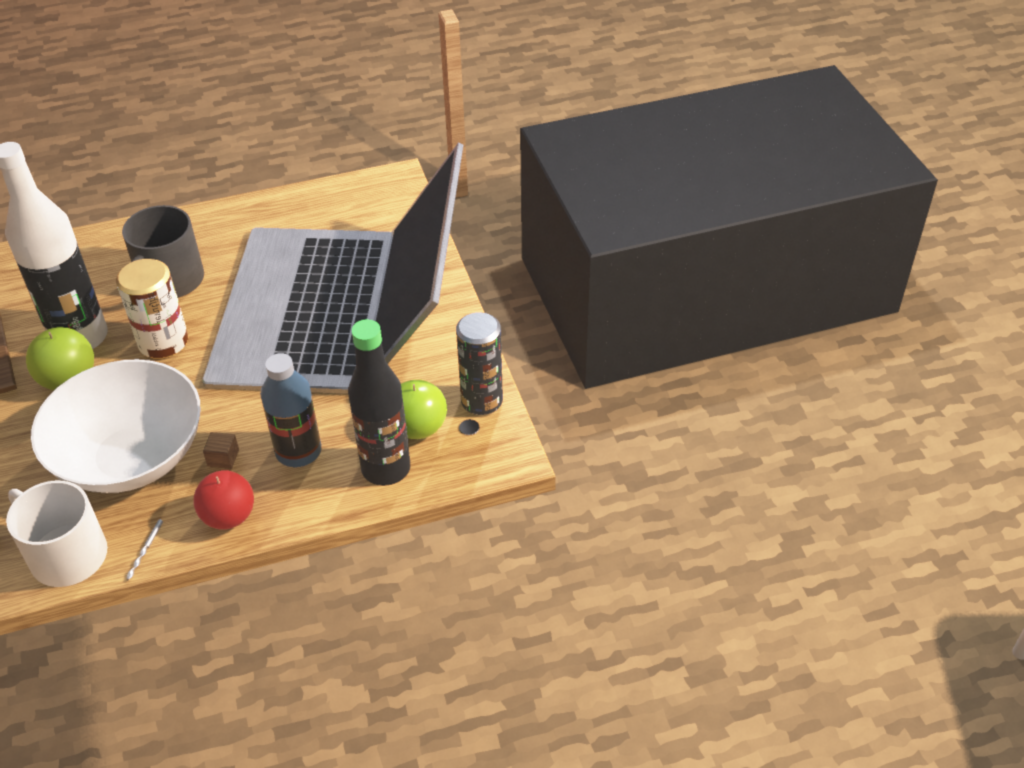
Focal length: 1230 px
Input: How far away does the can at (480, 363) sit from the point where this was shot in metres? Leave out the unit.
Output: 1.46
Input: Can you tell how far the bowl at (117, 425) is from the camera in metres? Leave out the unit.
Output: 1.52
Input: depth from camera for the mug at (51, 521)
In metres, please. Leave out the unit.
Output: 1.40
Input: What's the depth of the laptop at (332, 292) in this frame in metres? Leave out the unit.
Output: 1.67
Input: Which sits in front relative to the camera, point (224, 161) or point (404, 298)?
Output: point (404, 298)
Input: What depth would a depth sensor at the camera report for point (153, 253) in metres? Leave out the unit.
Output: 1.62
